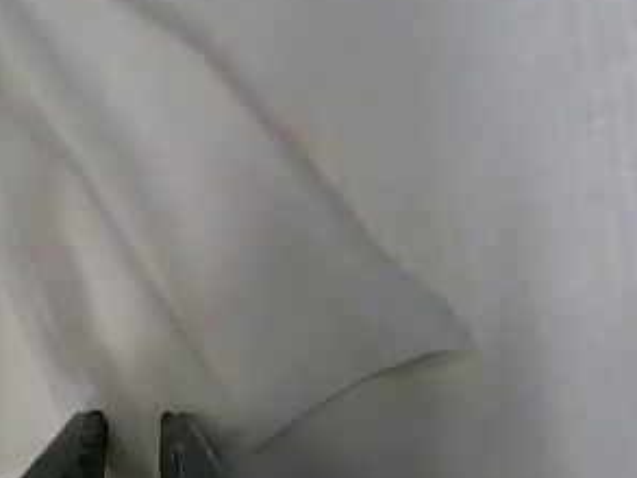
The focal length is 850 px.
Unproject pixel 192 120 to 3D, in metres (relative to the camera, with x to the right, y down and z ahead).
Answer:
(-0.022, -0.021, 0.149)

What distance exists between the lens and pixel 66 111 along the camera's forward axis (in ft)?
0.507

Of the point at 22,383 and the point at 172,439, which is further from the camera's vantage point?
the point at 22,383

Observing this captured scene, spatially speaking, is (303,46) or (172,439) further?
(303,46)

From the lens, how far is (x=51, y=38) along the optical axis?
0.510 feet

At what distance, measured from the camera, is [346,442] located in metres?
0.143

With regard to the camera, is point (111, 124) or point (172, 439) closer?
point (172, 439)

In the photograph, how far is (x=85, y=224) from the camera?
0.153 meters

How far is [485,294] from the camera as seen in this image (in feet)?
0.457

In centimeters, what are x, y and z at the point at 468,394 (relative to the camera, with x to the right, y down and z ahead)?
(2.3, 2.5, 13.9)

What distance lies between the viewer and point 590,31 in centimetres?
13.7

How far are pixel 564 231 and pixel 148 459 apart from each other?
80mm

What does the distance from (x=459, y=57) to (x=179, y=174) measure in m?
0.050

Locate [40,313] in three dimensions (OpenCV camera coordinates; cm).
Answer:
(-5.3, 1.4, 15.5)

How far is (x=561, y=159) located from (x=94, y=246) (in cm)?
8.1

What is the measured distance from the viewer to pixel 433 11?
0.142m

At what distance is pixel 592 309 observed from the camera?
0.136 metres

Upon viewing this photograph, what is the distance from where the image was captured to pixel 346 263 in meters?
0.144

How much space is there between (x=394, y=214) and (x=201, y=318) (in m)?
0.038
